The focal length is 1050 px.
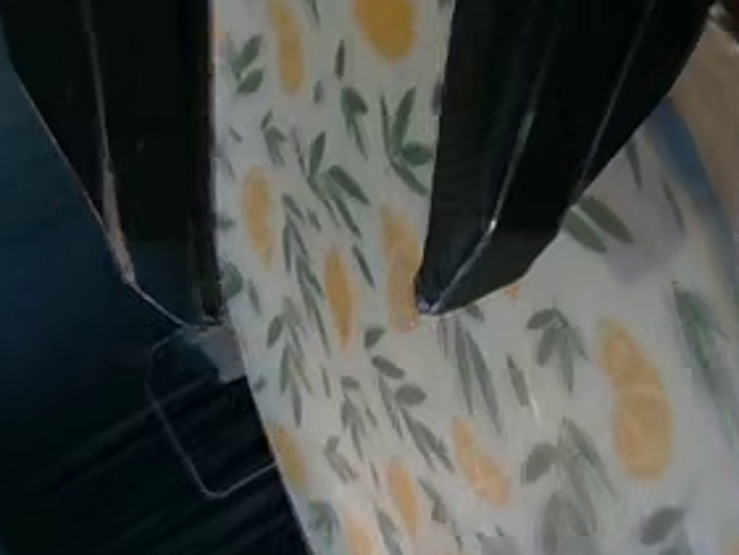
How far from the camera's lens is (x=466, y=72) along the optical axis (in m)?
0.090

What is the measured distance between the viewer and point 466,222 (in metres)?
0.095

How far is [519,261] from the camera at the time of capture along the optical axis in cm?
9.9

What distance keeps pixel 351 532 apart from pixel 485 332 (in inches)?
3.94

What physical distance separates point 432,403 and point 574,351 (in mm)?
60

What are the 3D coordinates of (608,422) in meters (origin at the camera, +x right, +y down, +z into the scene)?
(0.038, 0.023, 0.169)

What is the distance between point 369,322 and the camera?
0.755 ft

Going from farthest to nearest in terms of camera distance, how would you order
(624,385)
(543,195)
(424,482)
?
1. (424,482)
2. (624,385)
3. (543,195)

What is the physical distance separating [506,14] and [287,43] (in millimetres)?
136

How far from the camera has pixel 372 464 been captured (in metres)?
0.253

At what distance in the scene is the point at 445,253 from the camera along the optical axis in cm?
10.1

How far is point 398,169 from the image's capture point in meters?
0.203

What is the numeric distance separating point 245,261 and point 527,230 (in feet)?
0.558

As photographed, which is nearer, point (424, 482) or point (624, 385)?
point (624, 385)

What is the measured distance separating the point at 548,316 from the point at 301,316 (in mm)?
94

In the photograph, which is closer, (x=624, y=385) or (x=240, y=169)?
(x=624, y=385)

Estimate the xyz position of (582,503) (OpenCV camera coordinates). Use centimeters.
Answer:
(3.8, 4.1, 19.0)

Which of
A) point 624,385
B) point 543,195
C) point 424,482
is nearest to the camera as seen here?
point 543,195

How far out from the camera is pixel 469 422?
0.694 ft

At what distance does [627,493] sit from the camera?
0.585ft

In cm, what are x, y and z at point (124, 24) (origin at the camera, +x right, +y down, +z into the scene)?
(-1.6, -1.7, 7.0)

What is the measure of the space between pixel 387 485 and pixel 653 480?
0.092 metres
